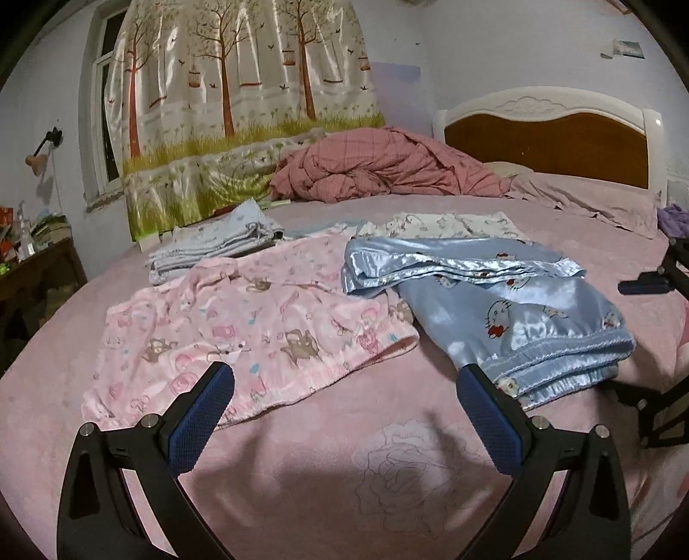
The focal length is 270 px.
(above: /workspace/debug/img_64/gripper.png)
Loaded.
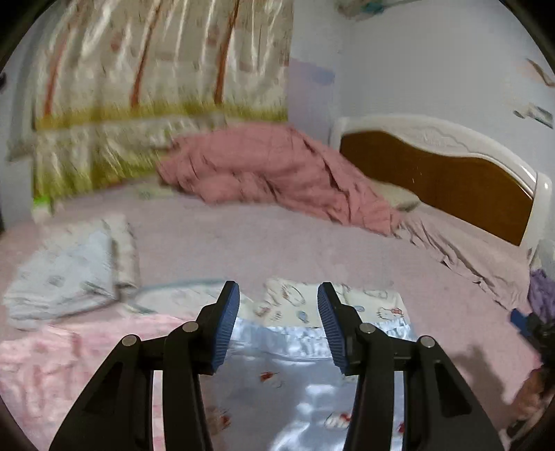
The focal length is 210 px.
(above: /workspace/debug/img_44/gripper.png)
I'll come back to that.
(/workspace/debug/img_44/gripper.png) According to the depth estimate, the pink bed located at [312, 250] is 53.6 cm from the camera.
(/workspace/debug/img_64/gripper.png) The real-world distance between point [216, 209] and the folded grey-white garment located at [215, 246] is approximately 84.5 cm.
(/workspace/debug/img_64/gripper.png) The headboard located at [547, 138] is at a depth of 80.3 cm.
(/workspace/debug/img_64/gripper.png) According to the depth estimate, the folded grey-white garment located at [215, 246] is 47.7 cm from the camera.
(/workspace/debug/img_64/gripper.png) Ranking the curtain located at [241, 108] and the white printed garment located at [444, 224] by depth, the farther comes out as the curtain.
